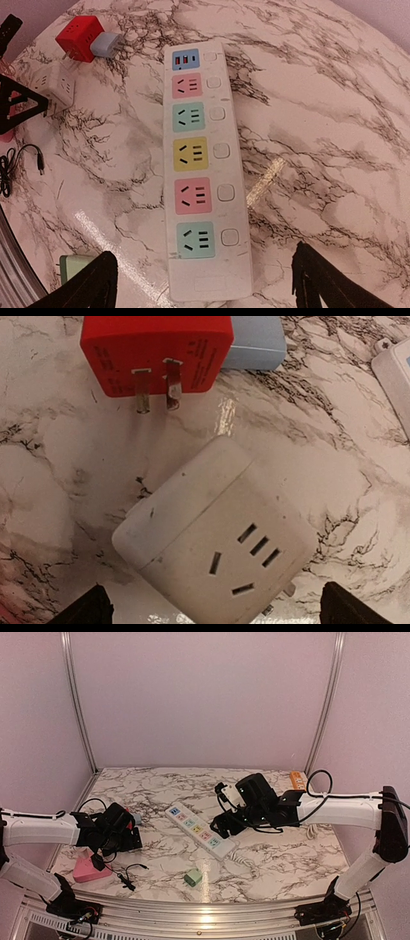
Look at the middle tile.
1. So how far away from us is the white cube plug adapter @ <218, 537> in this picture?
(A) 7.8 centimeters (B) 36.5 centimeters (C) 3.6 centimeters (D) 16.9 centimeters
A
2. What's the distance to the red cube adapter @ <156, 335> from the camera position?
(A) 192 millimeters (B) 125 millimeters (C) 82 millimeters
C
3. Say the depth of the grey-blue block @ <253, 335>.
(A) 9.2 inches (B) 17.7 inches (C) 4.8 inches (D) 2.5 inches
C
